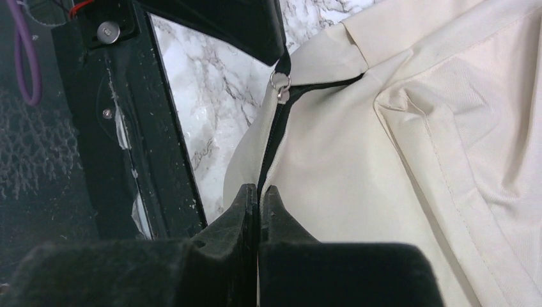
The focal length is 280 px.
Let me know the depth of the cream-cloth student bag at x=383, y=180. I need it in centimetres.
23.6 centimetres.
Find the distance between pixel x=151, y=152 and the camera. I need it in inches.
12.8 inches.
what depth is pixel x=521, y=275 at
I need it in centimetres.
20.8 centimetres.
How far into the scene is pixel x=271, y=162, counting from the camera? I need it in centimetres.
14.7 centimetres.
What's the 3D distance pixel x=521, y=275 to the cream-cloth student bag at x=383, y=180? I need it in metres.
0.120 metres.
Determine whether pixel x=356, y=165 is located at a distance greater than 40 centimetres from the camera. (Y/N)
N.
